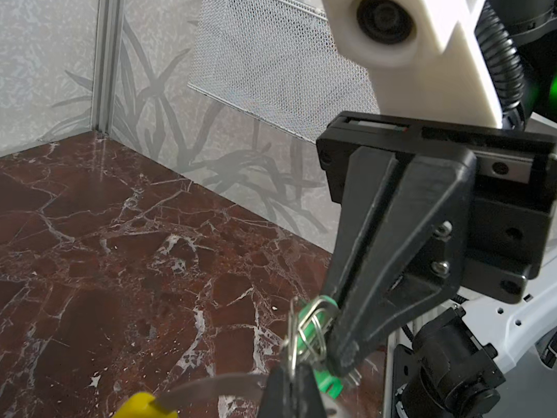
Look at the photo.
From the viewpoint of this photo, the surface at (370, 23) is 4.1 inches away.
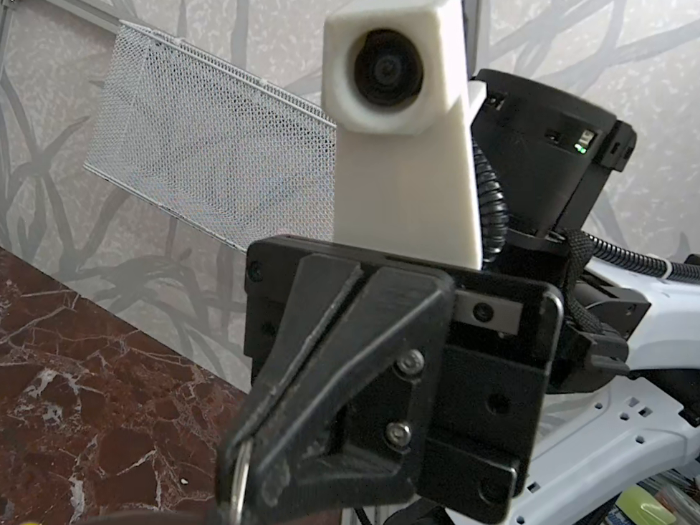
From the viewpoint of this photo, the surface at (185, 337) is 29.1 inches away.
